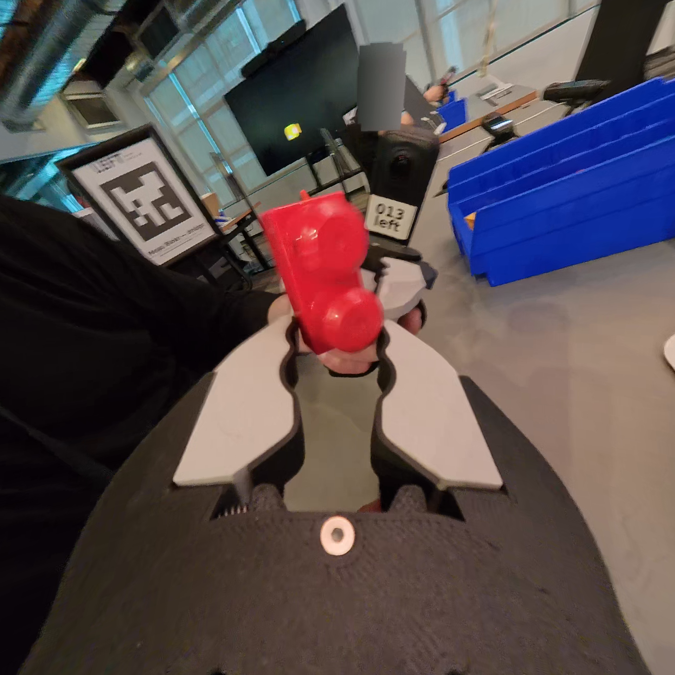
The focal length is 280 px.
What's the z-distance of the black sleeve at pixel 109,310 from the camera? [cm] 32.4 centimetres.
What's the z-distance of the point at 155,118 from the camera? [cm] 456.4 centimetres.
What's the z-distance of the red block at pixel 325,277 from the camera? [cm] 11.0 centimetres.
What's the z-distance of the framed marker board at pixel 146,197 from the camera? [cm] 75.6 centimetres.
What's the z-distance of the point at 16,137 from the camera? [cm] 316.3 centimetres.
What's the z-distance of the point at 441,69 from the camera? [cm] 381.1 centimetres.
